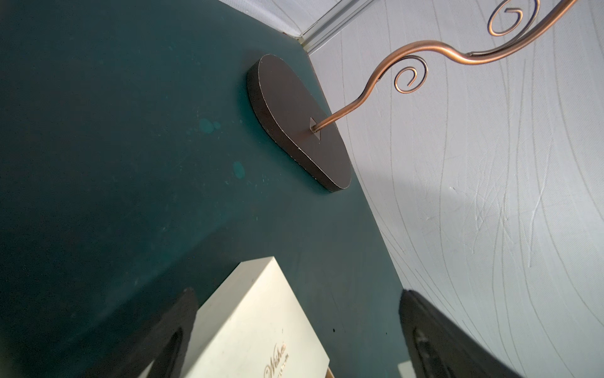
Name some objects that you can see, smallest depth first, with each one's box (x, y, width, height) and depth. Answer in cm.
1. white box: [181, 257, 148, 121]; 11.1 cm
2. copper metal stand: [248, 0, 329, 191]; 24.9 cm

